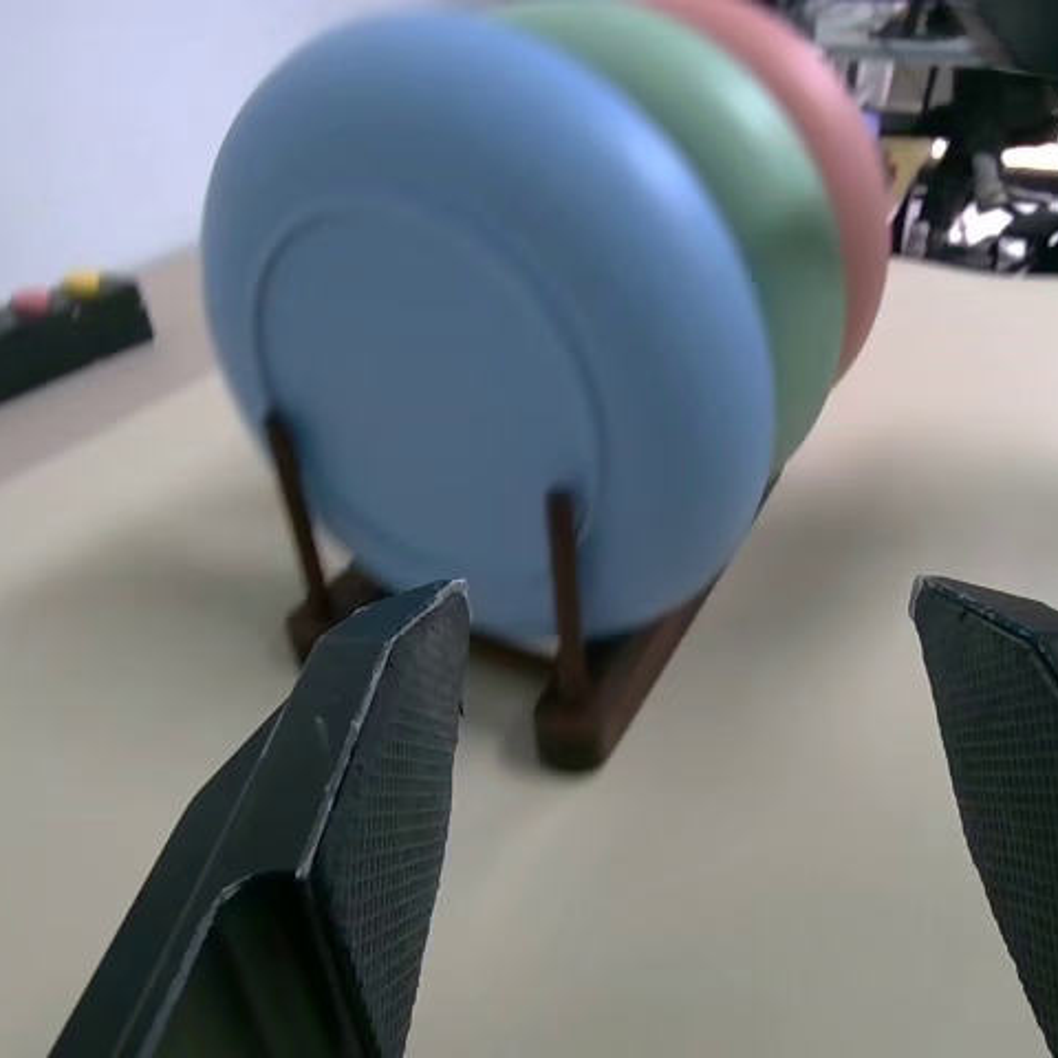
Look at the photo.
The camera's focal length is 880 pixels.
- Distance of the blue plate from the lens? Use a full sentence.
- From where the picture was taken, the blue plate is about 21.1 centimetres away.
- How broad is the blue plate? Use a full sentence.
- The real width of the blue plate is roughly 16.9 centimetres.
